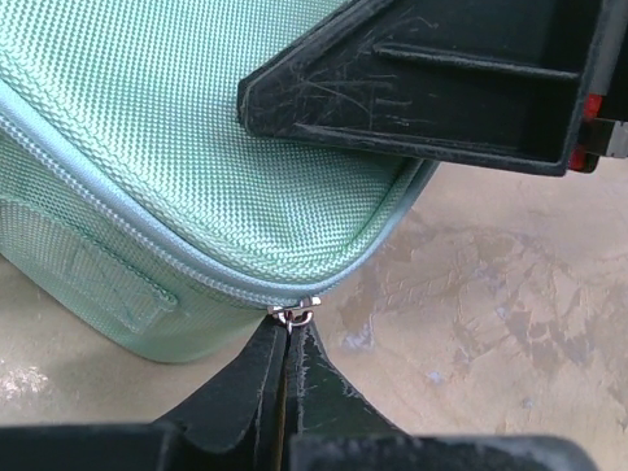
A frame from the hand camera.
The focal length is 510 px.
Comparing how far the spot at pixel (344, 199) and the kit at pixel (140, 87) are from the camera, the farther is the spot at pixel (344, 199).
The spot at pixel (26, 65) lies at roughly 108 mm from the camera.
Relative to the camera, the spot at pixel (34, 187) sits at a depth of 123 mm.
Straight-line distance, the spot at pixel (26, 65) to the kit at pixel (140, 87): 24 mm.
